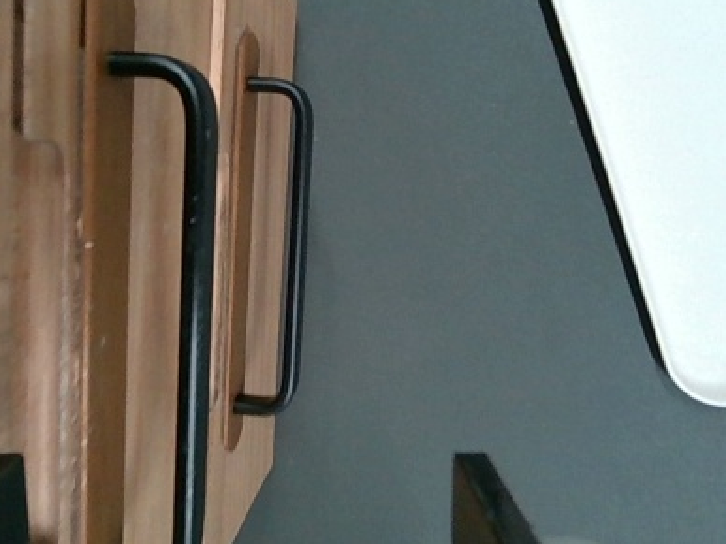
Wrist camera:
Q1. Out of pixel [360, 486] and pixel [46, 465], which one is the farther away? Tell me briefly.
A1. Pixel [360, 486] lies farther out.

Q2. Tell me how far into the scene pixel [574, 40] sits, measured from the camera. Tell me briefly.
A2. It's about 441 millimeters away.

Q3. Report the depth value at pixel [350, 460]. Tell me briefly.
A3. Roughly 510 millimeters from the viewpoint.

Q4. Is pixel [629, 343] more distant from the camera than 290 millimeters?
A4. yep

Q5. What's the range from the camera to pixel [700, 330]? Tell me briefly.
A5. I'd estimate 470 millimeters.

